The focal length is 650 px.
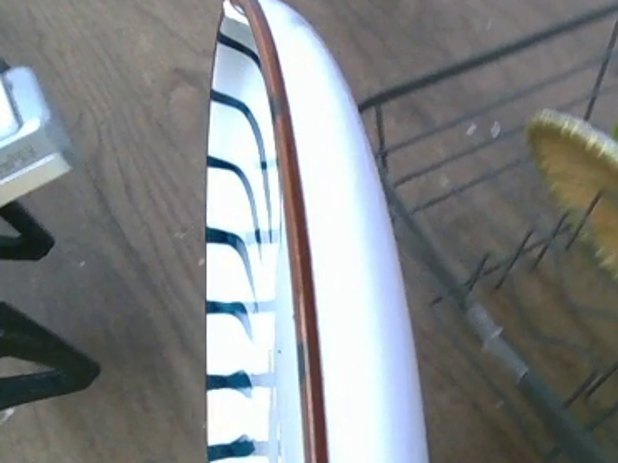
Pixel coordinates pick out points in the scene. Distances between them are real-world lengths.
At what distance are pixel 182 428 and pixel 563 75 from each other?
412 mm

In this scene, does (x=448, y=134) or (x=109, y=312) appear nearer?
(x=109, y=312)

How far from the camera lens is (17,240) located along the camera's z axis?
36.1 centimetres

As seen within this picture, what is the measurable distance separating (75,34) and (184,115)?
5.23 inches

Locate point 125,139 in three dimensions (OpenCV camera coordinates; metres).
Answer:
(-0.131, -0.066, 0.491)

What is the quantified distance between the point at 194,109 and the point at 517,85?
26.0cm

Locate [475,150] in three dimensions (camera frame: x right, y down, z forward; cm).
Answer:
(12.6, -6.1, 48.8)

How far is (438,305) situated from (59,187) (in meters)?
0.268

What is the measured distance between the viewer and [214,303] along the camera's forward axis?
227 millimetres

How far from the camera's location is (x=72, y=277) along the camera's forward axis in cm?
41.8

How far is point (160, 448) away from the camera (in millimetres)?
351

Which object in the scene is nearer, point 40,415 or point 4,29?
point 40,415

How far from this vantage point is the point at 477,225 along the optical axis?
17.50 inches

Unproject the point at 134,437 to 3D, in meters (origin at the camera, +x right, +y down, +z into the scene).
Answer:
(-0.094, 0.112, 0.355)

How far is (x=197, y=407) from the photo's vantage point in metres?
0.365

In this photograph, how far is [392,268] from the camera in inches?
2.79

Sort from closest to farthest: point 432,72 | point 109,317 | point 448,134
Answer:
point 109,317 < point 448,134 < point 432,72

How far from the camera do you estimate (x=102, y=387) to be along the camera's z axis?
1.223 feet

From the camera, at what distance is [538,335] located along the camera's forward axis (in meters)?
0.392

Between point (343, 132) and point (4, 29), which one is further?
point (4, 29)

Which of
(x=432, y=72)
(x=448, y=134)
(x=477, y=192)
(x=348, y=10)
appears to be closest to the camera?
(x=477, y=192)

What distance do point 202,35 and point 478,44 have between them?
0.770 feet

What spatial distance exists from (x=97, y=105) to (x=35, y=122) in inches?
10.84
